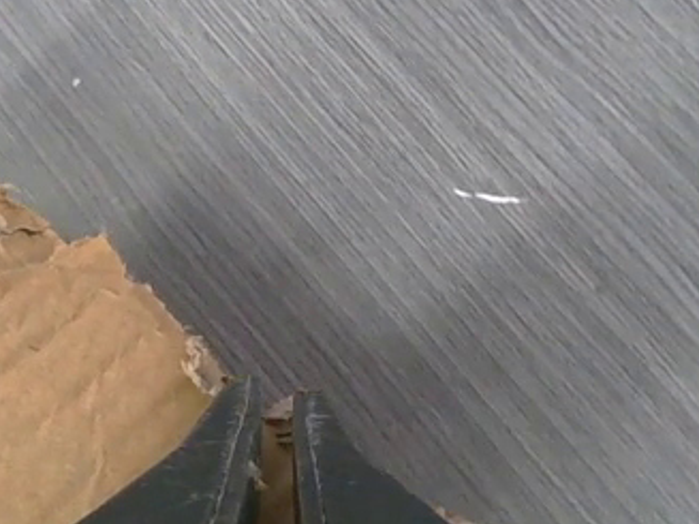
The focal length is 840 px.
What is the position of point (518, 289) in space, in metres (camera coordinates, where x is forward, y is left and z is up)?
(0.279, -0.055, -0.009)

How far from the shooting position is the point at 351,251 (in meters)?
0.290

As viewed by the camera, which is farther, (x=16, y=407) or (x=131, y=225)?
(x=131, y=225)

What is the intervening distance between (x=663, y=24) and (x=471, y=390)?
0.442 ft

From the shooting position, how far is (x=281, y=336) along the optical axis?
0.290 m

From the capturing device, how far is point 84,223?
30.7 centimetres

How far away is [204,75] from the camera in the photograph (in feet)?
1.008

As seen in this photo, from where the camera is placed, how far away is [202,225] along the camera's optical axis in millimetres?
300

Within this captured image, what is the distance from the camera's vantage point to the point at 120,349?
5.61 inches

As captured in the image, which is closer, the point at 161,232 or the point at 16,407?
the point at 16,407

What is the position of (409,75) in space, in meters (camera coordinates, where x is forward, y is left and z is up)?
(0.295, -0.020, 0.064)

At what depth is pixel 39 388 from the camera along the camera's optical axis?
134 millimetres

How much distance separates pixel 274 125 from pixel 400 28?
5.5 centimetres

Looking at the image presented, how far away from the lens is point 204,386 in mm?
144

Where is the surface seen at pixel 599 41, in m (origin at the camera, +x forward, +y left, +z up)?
(0.286, -0.082, 0.072)

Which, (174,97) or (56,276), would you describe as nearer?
(56,276)

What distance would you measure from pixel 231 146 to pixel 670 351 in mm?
163

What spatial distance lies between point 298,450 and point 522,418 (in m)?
0.181

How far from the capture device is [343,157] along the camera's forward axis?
0.295m

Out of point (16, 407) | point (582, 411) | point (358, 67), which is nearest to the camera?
point (16, 407)

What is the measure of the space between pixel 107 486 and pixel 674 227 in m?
0.209

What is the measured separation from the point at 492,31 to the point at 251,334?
13.3 centimetres

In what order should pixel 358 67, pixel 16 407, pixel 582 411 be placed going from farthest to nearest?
pixel 358 67 > pixel 582 411 > pixel 16 407
